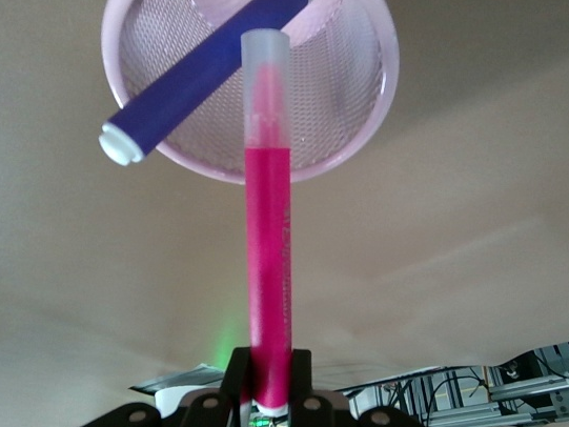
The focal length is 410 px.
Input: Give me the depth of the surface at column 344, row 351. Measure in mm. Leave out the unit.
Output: 574
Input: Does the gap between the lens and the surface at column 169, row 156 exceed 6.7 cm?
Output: Yes
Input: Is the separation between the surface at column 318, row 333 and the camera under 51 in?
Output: Yes
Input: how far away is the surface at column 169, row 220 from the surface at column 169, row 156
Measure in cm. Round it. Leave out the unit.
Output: 20
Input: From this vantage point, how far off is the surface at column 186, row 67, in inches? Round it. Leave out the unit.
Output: 5
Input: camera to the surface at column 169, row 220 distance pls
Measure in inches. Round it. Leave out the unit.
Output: 13
